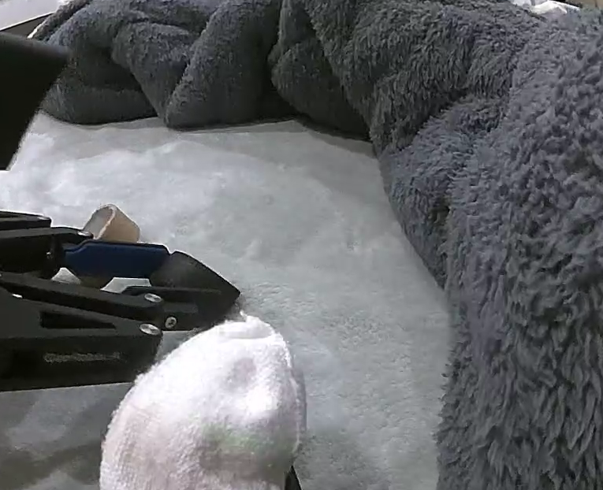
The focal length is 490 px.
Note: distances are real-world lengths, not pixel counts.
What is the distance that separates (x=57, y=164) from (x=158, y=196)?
0.491 ft

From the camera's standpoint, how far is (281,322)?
0.711 ft

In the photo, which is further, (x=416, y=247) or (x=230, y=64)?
(x=230, y=64)

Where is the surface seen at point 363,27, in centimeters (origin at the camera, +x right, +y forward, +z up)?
(4.5, 29.1, 14.1)

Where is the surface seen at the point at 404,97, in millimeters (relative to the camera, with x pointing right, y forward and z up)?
(65, 284, 91)

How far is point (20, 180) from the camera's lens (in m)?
0.380

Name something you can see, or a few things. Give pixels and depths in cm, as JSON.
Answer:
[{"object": "white sock", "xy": [204, 484], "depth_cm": 7.4}, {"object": "bed", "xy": [307, 239], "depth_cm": 27.6}]

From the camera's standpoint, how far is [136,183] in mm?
349

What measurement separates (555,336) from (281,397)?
0.164ft

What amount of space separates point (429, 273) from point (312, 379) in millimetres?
93

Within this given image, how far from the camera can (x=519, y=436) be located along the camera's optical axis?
0.074 meters

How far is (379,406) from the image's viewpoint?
17.6cm

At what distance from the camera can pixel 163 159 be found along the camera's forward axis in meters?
0.385

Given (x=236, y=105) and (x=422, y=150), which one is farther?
(x=236, y=105)

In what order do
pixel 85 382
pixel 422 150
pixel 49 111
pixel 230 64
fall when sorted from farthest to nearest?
pixel 49 111 → pixel 230 64 → pixel 422 150 → pixel 85 382

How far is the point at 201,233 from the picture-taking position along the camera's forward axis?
0.932ft

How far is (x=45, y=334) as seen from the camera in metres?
0.124

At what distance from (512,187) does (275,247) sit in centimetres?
18.2
